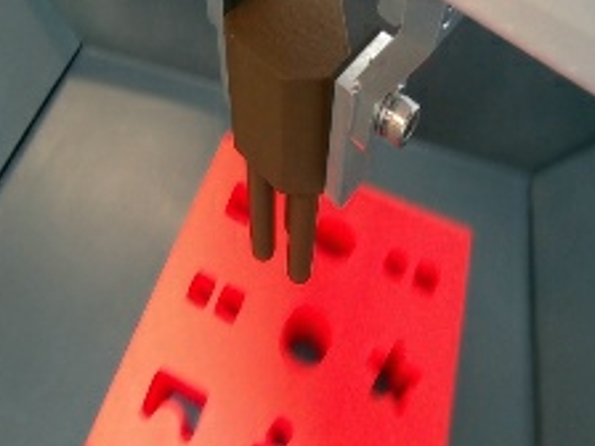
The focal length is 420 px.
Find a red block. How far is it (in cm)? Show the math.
Location: (277, 418)
Endpoints: (147, 306), (448, 426)
Apparent size = √((448 - 147)² + (426 - 306)²) = 324 px
Actual size ≈ 22.8 cm
Distance from the camera = focal length · actual size / apparent size = 420 · 22.8 / 324 = 29.6 cm
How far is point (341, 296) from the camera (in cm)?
32.4
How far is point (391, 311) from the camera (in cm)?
31.9
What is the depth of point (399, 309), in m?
0.32
